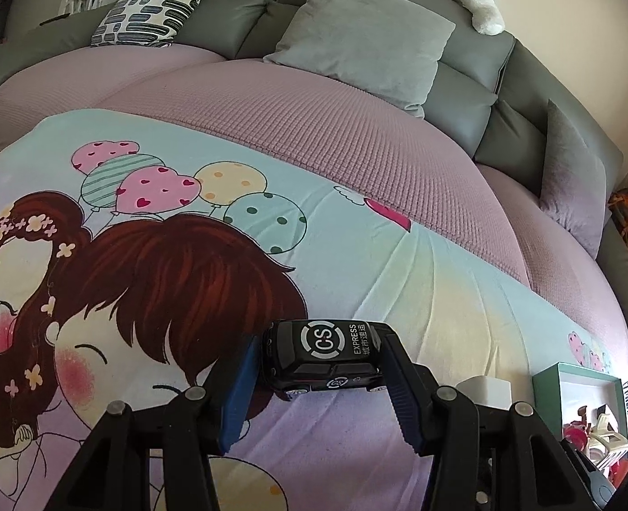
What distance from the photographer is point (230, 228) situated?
17.3 cm

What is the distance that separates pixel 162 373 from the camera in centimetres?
10.6

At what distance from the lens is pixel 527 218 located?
0.488 m

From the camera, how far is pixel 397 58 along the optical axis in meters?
0.514

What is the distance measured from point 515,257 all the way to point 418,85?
0.464m

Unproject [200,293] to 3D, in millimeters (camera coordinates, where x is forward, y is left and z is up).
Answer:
(138, 60, -20)

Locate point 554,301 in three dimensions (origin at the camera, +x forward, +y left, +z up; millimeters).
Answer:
(339, -419, -73)

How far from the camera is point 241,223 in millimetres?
179

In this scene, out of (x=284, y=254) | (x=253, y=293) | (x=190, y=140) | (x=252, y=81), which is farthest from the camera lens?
(x=252, y=81)

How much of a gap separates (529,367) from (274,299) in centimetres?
23.8

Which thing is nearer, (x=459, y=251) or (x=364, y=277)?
(x=364, y=277)

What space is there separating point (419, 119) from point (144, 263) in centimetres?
64.9

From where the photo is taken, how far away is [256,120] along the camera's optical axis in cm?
31.5

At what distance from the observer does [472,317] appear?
19.8 centimetres

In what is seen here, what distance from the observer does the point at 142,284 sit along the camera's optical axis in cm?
12.7

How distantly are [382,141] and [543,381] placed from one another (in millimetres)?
369

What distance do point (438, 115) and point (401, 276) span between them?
2.204 feet

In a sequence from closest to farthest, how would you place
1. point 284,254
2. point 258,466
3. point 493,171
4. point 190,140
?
point 258,466, point 284,254, point 190,140, point 493,171

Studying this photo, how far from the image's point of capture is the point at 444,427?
0.061m

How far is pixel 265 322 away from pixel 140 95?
395mm

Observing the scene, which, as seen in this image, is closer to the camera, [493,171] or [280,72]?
[280,72]

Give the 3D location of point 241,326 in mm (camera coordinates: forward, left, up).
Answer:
(135, 37, -36)

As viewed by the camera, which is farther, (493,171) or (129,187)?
(493,171)
